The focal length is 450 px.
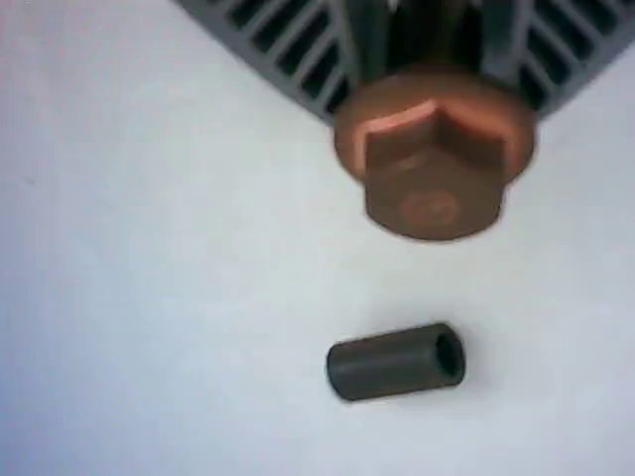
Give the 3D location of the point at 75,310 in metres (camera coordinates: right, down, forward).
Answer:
(-0.097, 0.033, 0.191)

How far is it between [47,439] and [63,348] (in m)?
0.035

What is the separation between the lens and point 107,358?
0.632 ft

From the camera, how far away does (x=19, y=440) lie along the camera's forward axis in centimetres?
17.2

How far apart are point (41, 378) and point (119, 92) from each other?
132 millimetres

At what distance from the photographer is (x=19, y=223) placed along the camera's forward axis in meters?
0.190

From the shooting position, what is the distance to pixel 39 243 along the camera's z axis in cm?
19.1

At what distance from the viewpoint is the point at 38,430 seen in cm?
17.5

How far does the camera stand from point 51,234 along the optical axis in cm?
19.4

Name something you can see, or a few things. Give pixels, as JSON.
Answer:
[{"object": "copper bolt", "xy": [434, 160]}]

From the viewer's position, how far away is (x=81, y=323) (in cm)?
19.1

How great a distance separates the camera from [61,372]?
184 millimetres

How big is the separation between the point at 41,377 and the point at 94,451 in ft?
0.121

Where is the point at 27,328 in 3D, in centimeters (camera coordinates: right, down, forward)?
(-11.2, 3.9, 18.2)
